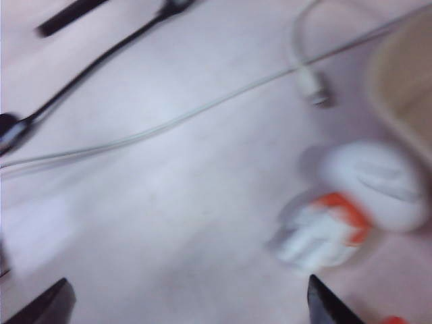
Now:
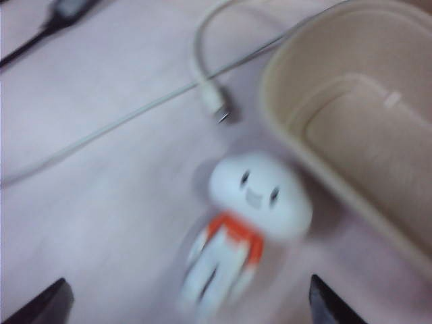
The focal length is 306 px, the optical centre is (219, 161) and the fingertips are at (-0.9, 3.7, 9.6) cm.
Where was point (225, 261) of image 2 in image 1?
[327, 234]
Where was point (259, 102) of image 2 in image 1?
[365, 84]
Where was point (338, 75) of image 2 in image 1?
out of view
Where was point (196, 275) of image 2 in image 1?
[296, 241]
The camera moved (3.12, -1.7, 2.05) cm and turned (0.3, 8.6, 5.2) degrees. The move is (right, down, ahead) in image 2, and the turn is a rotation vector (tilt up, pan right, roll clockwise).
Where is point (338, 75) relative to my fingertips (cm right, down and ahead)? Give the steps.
Match in image 1: out of view, so can't triangulate
Depth: about 20.7 cm
Right of the camera = (x - centre x) * depth / focal length = (338 - 219) * 20.7 / 306 = 8.0 cm
Down from the camera = (y - centre y) * depth / focal length = (75 - 161) * 20.7 / 306 = -5.8 cm
From the fingertips = (right, down, depth) - fingertips = (8.0, -5.8, 20.7) - (-0.9, 3.7, 9.6) = (8.9, -9.5, 11.1) cm
If I closed now, would that point be between the fingertips? no
